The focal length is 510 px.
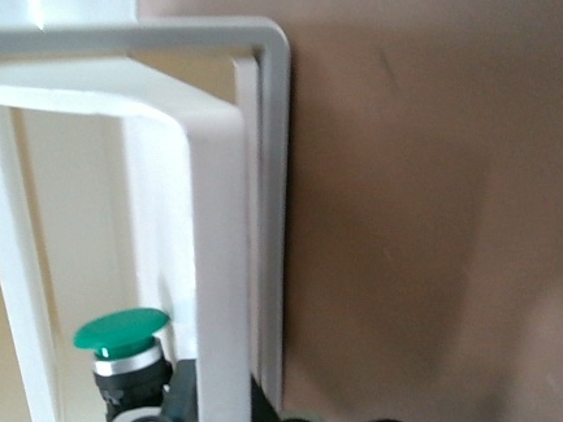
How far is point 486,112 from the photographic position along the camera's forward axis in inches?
6.37

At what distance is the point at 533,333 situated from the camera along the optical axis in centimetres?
15.5

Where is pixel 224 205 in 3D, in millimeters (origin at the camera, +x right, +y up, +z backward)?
(-13, 1, -114)

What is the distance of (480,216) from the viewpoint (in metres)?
0.17

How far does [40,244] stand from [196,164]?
0.799 ft

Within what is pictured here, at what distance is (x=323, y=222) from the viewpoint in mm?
268

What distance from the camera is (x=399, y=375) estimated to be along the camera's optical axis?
22.1 cm

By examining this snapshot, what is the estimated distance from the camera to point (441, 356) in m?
0.20

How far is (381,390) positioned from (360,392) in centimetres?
2.1

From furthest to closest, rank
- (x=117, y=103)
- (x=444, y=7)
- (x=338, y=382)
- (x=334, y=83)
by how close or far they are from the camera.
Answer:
(x=338, y=382) > (x=334, y=83) > (x=444, y=7) > (x=117, y=103)

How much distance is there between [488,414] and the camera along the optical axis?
0.579ft

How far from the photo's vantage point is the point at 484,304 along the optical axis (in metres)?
0.17

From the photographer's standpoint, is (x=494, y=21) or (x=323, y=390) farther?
(x=323, y=390)

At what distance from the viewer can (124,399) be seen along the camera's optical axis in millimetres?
177

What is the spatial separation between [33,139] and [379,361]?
8.65 inches

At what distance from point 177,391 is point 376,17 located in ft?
0.52

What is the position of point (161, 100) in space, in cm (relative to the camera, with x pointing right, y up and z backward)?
(-2.9, 2.6, -12.0)

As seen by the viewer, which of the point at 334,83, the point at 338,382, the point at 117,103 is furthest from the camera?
the point at 338,382

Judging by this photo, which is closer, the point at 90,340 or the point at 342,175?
the point at 90,340

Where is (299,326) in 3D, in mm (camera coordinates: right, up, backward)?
(11, -72, -313)

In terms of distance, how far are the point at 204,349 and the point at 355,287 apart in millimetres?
138

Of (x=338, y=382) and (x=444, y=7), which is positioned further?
(x=338, y=382)

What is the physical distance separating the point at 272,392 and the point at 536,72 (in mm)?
273
